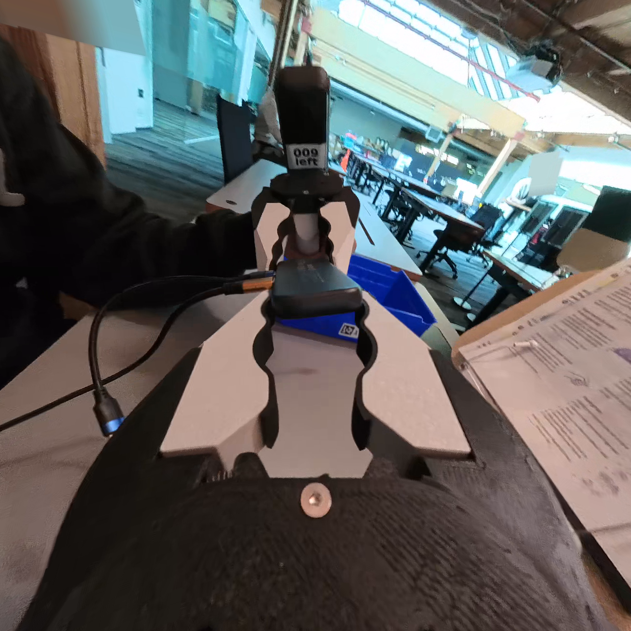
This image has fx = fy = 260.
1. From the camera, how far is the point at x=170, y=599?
4 centimeters
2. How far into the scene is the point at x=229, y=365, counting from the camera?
8 centimeters
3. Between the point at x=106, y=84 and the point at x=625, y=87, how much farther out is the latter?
93 centimeters
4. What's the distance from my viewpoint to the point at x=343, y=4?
466 centimeters
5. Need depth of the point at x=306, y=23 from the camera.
477 centimeters
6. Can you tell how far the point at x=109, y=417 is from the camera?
16 centimeters
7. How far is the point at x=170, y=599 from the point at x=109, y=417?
17 centimeters
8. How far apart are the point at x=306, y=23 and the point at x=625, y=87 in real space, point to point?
543 centimeters
